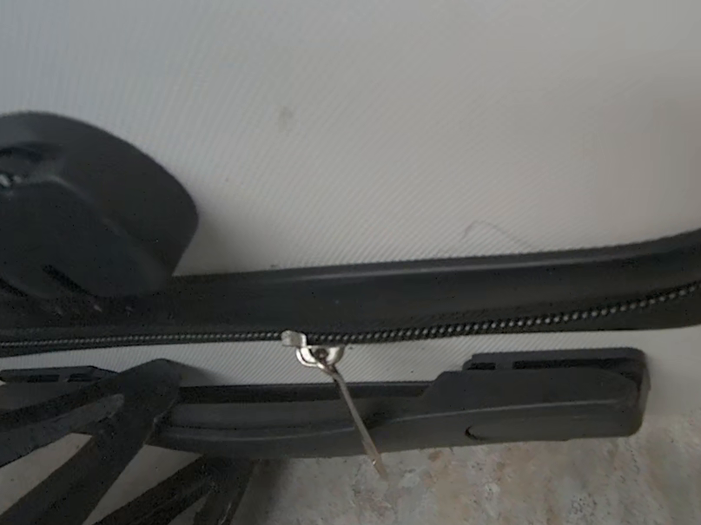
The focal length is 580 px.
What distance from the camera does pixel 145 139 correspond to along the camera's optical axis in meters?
0.105

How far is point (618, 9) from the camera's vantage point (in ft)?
0.219

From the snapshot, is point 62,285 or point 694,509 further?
point 694,509

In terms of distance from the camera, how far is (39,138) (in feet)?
0.341

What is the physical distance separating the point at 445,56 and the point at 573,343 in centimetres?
7.7

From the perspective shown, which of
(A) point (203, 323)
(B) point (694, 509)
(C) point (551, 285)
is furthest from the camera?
(B) point (694, 509)

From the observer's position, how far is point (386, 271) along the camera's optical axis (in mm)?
111

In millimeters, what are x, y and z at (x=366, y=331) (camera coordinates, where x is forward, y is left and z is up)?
(125, -4, -14)

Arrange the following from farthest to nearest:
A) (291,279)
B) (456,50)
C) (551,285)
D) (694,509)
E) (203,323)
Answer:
(694,509), (203,323), (291,279), (551,285), (456,50)

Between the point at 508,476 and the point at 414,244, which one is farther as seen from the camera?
the point at 508,476

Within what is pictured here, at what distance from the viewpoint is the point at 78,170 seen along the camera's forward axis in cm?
10.2

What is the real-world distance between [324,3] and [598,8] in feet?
0.113

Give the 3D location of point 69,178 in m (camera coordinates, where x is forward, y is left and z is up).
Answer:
(0.101, 0.040, 0.012)

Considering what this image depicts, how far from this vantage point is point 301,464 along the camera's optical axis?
24.7 centimetres

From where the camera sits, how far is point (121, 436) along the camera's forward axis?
0.182 metres

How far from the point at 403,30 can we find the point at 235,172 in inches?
1.56

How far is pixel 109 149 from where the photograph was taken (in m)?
0.105

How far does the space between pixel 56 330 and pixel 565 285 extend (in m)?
0.132

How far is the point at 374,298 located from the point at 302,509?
148 millimetres

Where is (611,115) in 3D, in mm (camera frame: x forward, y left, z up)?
(77, -37, 19)

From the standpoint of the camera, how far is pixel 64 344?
174 mm

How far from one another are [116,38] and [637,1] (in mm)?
71
